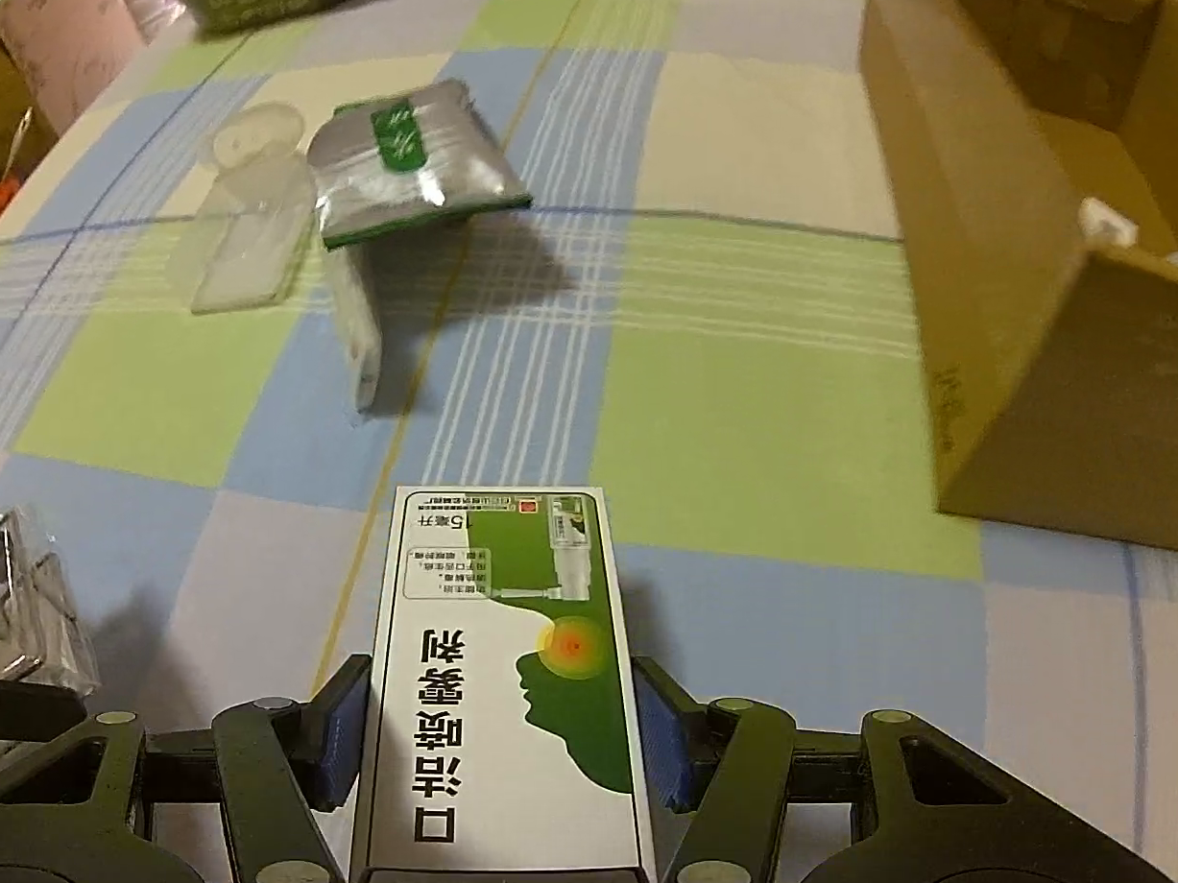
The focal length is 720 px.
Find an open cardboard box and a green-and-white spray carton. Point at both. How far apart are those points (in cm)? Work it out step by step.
Open cardboard box: pixel (1031, 315), depth ≈ 14.9 cm
Green-and-white spray carton: pixel (504, 604), depth ≈ 14.7 cm
Offset across the image ≈ 15.7 cm
Depth offset = 14.9 - 14.7 = 0.2 cm
Total distance = sqrt(offset across the image^2 + depth offset^2) = sqrt(15.7^2 + 0.2^2) = 15.7 cm
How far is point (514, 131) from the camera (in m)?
0.365
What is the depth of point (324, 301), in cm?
32.1
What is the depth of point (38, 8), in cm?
81.3
